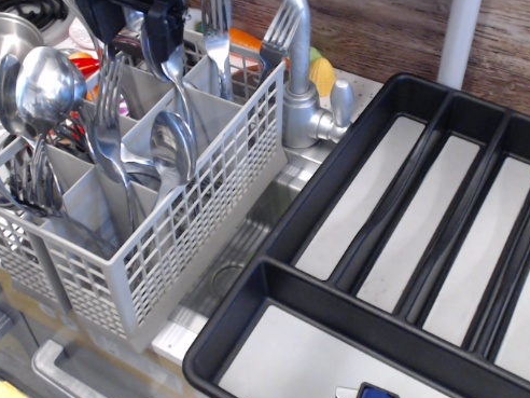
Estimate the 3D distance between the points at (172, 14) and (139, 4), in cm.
2.8
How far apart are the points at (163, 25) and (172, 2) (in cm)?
1.7
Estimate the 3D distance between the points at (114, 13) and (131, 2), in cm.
4.7
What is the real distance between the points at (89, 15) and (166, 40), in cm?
6.5
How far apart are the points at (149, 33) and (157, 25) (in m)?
0.015
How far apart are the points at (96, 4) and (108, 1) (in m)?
0.013
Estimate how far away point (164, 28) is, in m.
0.454
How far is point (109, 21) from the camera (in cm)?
49.9
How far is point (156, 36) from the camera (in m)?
0.460
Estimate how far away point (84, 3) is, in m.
0.471
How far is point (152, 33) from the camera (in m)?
0.460
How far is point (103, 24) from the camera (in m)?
0.494
